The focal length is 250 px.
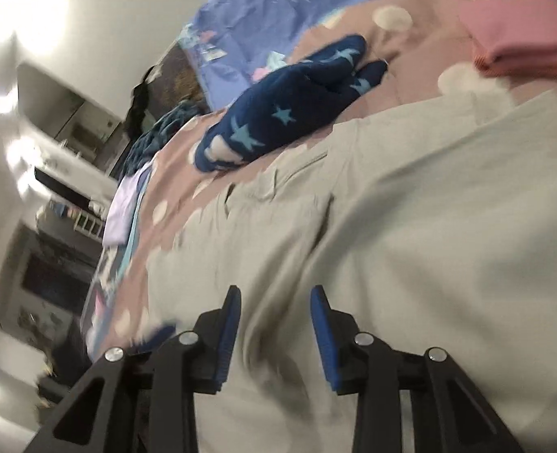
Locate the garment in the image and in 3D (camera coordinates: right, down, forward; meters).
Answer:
(415, 222), at (0.073, -0.002, 0.120)

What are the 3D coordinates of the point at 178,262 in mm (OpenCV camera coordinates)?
(-138, 50, 324)

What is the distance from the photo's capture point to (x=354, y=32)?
0.333 meters

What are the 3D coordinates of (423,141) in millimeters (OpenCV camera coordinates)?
(91, -53, 131)

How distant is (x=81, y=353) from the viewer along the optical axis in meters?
0.153

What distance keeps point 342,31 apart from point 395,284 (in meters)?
0.477

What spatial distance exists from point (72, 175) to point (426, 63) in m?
3.507

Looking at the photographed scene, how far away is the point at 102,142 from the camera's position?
297.9 cm

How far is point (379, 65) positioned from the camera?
275mm

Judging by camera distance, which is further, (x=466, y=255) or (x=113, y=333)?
(x=113, y=333)

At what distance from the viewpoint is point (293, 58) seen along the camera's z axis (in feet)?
1.603

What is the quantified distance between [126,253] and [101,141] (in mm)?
3487

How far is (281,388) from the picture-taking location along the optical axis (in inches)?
5.18

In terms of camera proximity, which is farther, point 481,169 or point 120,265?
point 120,265

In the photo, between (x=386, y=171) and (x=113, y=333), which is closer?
(x=386, y=171)

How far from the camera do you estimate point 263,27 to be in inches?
26.27

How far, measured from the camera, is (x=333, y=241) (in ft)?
0.507

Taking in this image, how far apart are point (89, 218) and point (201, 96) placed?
12.018 feet
